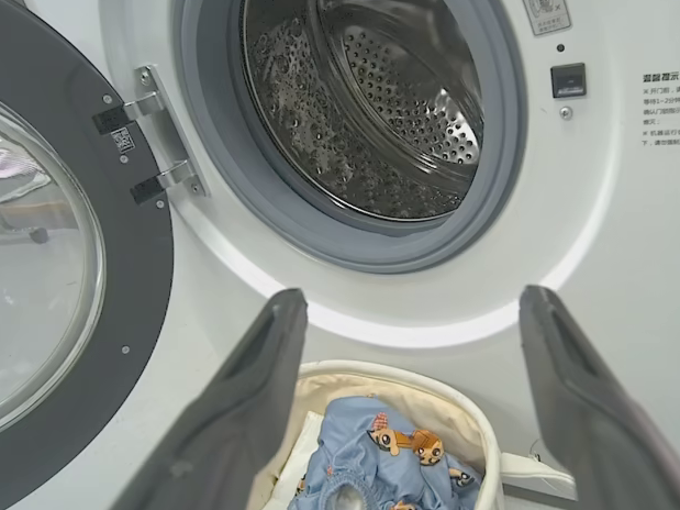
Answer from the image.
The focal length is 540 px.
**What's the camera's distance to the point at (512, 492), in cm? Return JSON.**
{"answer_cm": 62.2}

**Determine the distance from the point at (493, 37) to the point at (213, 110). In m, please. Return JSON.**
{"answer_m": 0.308}

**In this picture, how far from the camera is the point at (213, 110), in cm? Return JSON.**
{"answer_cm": 56.2}

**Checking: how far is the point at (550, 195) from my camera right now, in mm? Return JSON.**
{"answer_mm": 408}

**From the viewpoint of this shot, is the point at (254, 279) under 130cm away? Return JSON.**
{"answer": true}

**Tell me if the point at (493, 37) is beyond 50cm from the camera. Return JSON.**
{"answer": false}

